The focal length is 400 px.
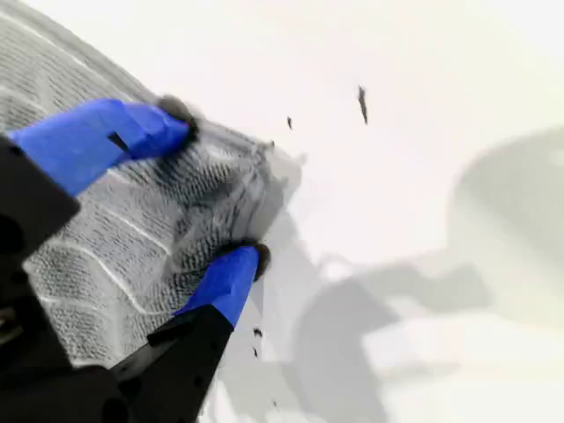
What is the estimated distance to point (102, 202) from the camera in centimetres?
14.6

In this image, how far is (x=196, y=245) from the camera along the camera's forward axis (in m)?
0.142

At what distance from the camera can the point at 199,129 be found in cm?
13.1

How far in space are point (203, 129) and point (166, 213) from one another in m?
0.035

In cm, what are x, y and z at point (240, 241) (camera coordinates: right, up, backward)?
(-1.6, -1.1, -13.8)

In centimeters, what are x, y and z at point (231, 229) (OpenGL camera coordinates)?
(-1.8, -0.6, -13.6)

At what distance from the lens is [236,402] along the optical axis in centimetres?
18.0

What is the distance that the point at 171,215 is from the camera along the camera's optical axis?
0.145 m

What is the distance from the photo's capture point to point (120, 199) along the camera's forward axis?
14.6 cm

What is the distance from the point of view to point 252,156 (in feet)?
0.419

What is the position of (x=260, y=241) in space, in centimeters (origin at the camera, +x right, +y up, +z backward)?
(-0.9, -1.1, -13.7)

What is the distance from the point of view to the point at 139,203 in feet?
0.481

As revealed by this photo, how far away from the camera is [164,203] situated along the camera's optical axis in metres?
0.144
